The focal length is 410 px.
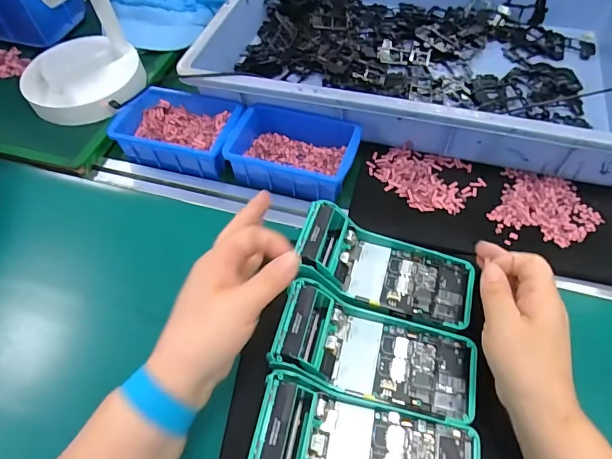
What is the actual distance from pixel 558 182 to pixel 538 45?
0.26 m

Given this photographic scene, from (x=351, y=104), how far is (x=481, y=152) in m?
0.16

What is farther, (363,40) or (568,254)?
(363,40)

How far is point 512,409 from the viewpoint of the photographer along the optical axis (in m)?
0.30

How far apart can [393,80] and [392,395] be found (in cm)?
41.1

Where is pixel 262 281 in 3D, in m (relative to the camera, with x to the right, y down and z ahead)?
(-0.030, 0.036, 0.288)

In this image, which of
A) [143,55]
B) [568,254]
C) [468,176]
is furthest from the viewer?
[143,55]

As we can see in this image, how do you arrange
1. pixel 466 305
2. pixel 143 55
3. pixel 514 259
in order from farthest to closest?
pixel 143 55, pixel 466 305, pixel 514 259

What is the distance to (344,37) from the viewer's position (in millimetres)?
613

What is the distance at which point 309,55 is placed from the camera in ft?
1.95

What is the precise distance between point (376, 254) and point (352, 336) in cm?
8.9

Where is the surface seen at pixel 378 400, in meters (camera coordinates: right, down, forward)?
(0.061, 0.143, 0.346)

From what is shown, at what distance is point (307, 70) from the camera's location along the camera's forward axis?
593 millimetres

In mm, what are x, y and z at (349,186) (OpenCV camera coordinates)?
(52, -53, 502)

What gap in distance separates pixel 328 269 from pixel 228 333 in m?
0.12

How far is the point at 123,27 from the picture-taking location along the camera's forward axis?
0.57 m

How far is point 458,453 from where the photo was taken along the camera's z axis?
12.69 inches

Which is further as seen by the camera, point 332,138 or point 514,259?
point 332,138

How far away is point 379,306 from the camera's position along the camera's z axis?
0.38 metres

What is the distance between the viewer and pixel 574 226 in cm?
44.4

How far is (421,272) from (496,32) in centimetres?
43.3

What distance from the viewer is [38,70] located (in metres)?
0.57
